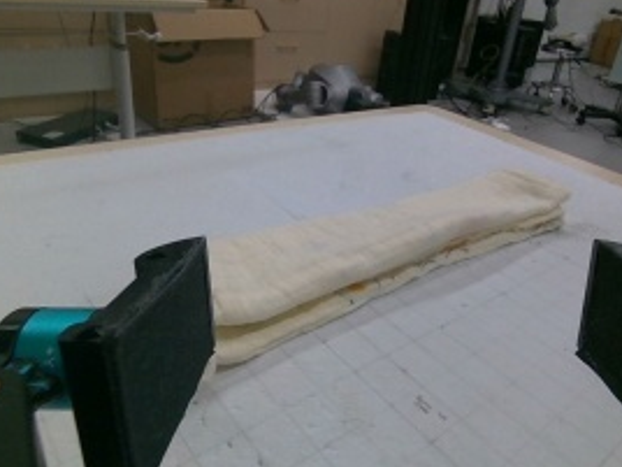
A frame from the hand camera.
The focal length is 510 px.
**Under 0.8 meters from the camera, the surface at [149, 212]?**
Yes

**What's the distance to the surface at [330, 147] from the camera position, in m? Number only.**
0.495

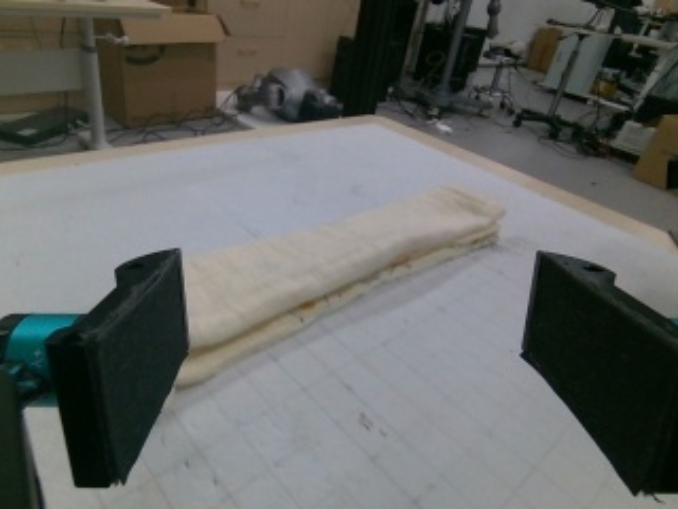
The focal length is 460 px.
**Under 2 meters from the camera, the surface at [429, 58]?**
No

**What's the distance to the surface at [409, 253] from the camera position, in m? Number only.**
0.330

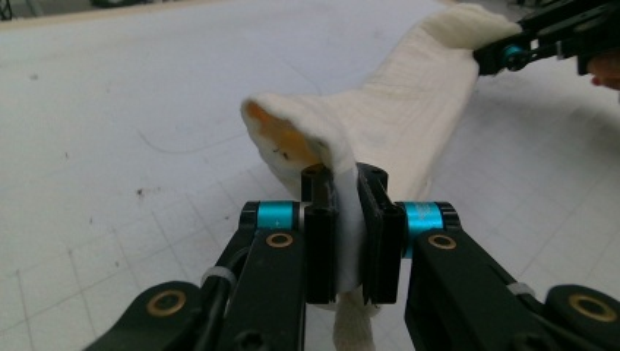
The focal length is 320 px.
**Under 0.27 meters from the camera, the surface at [51, 173]?**
Yes

**What's the distance to the surface at [43, 79] from the camera position, in m? Number only.**
0.245

